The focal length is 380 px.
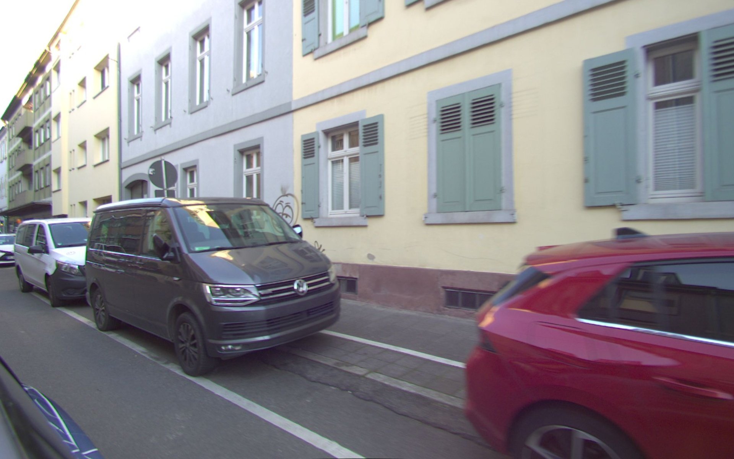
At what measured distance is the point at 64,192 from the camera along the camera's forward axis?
21.2 m

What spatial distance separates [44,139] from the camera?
1075 inches

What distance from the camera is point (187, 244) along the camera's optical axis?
4.13m

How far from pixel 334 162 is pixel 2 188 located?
1921 inches

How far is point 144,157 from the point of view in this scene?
46.2 ft

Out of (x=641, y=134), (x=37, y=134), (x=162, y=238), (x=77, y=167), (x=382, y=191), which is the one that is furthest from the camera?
(x=37, y=134)

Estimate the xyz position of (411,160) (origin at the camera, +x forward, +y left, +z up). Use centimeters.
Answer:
(646, -84, 112)

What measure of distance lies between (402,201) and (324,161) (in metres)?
2.20

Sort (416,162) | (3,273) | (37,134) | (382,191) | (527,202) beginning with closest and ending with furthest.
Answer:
(527,202)
(416,162)
(382,191)
(3,273)
(37,134)

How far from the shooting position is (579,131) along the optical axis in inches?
190

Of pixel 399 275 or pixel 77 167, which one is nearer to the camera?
pixel 399 275

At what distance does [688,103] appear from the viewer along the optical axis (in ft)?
14.3

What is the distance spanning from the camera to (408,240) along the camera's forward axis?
21.3 ft

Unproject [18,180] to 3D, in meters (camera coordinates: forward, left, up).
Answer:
(33.50, 30.12, 4.06)

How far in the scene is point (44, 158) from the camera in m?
26.0

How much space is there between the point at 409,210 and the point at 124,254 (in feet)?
13.9

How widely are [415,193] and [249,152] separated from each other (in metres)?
5.45

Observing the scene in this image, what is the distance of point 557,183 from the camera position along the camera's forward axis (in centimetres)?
495

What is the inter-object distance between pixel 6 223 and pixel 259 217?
46835 millimetres

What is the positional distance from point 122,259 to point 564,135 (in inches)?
237

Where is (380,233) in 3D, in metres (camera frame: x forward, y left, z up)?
(6.88, -0.35, -0.09)

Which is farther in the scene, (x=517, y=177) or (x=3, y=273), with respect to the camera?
(x=3, y=273)

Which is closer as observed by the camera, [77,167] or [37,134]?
[77,167]
